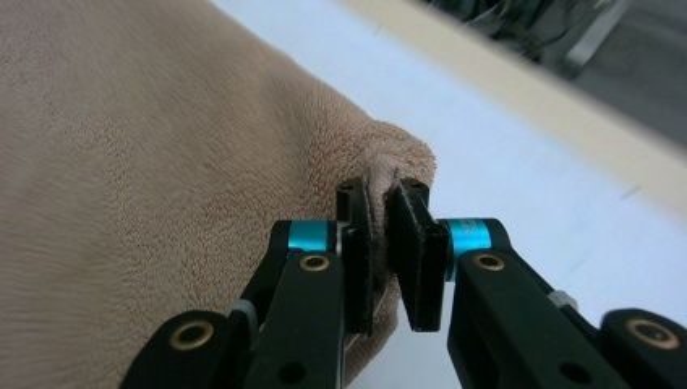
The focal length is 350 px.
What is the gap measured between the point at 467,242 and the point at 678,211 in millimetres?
191

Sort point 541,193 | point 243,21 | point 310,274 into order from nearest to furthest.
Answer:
1. point 310,274
2. point 541,193
3. point 243,21

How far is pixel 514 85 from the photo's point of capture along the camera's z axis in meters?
0.242

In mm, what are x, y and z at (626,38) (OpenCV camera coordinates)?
(1048, -580, 1288)

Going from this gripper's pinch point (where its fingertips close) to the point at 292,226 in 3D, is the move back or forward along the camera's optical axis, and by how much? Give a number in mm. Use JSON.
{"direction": "back", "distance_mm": 23}

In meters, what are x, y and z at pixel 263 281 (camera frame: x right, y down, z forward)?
(-0.017, 0.018, 0.075)

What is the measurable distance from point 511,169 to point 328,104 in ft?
0.375

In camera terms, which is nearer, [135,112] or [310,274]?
[310,274]

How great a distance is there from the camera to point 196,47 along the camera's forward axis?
0.204m

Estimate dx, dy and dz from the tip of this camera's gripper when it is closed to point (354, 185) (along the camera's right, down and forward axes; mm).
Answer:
(-5, -11, -5)

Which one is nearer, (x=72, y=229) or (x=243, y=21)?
(x=72, y=229)

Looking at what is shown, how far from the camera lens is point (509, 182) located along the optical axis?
0.199 m

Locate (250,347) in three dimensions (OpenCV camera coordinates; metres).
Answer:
(-0.016, 0.027, 0.061)

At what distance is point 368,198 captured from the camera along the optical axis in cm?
10.7

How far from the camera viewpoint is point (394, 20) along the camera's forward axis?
0.279 meters

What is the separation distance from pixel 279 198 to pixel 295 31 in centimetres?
15.4

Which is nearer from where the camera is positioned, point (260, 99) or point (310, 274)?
point (310, 274)

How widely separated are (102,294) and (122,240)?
25 mm

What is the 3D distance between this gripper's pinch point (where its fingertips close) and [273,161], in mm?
79

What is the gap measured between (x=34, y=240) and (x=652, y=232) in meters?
0.313

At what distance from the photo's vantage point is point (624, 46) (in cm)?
126.0

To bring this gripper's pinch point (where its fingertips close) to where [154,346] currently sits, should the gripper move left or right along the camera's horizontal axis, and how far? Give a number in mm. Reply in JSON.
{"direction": "left", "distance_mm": 38}

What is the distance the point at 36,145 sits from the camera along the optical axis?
0.638 feet

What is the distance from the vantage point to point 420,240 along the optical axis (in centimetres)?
8.0

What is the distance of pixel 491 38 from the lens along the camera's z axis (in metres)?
1.272

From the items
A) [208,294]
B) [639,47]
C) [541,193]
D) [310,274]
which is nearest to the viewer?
[310,274]

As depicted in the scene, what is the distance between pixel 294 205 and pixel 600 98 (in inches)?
52.62
